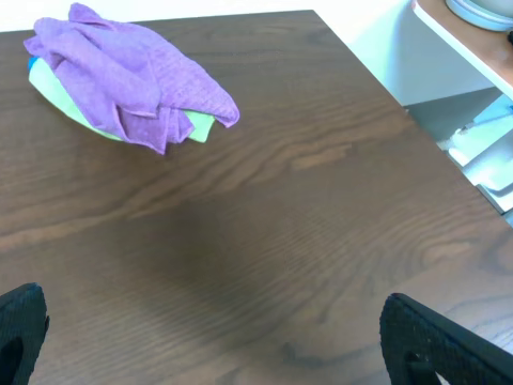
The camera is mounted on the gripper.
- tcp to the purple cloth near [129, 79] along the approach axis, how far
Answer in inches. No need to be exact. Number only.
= 12
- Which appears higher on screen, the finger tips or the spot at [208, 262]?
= the spot at [208, 262]
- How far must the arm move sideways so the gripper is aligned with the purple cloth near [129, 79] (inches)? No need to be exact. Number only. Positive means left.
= 4
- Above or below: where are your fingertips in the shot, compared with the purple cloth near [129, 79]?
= below
